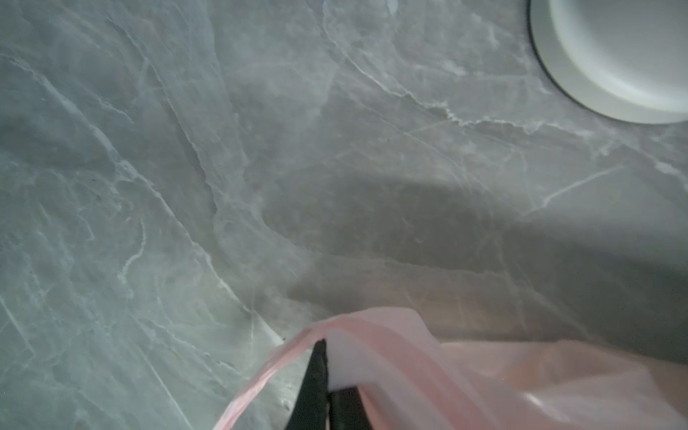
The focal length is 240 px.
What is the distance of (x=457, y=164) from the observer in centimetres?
13.5

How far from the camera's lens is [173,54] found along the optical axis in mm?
160

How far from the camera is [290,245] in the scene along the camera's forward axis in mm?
145

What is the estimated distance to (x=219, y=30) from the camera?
0.156 metres

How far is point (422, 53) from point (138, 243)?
20.8 centimetres

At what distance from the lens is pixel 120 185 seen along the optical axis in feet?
0.529

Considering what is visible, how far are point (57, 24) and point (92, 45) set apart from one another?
0.113 feet

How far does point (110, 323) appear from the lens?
15.8 centimetres

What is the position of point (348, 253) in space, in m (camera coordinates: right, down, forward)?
(0.010, 0.020, 0.140)

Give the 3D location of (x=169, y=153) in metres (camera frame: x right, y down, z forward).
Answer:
(-0.105, -0.039, 0.157)

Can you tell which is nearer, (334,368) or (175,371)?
(334,368)

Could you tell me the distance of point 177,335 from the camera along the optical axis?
152 millimetres

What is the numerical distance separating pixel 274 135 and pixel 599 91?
0.168m

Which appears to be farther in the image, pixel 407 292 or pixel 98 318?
pixel 98 318

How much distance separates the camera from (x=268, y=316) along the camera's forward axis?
14.5 centimetres

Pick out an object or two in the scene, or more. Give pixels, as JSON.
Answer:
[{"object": "pink film", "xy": [428, 364]}]

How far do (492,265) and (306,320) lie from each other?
0.353ft

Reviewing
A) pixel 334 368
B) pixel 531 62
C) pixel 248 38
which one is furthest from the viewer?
pixel 248 38
